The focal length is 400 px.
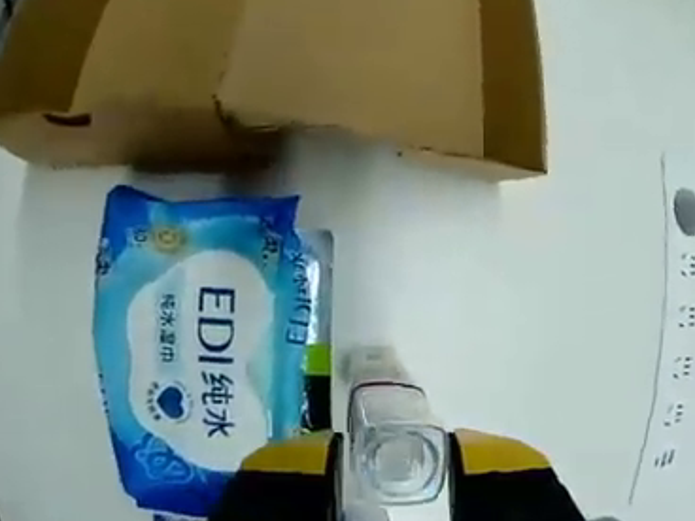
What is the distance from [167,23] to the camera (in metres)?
0.224

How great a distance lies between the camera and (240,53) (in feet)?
0.452

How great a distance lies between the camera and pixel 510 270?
0.744 feet

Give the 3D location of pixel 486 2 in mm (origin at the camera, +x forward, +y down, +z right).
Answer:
(214, -174, 88)

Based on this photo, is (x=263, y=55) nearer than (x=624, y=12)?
Yes

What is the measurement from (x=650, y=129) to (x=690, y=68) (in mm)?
120

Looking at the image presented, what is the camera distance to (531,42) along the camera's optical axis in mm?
187

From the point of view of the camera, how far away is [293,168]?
225 millimetres

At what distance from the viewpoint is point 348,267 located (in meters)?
0.224

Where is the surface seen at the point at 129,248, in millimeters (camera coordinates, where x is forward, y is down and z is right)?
(181, -6, -111)

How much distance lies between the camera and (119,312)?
176 mm

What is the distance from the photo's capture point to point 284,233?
0.611ft

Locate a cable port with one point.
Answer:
(688, 216)

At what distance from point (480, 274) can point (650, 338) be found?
153 millimetres

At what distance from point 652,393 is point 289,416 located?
265mm

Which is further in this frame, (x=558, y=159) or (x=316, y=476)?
(x=558, y=159)

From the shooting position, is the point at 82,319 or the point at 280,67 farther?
the point at 82,319

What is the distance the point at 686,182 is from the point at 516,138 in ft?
0.620

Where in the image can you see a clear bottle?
[393, 457]

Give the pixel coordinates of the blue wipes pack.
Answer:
(193, 372)
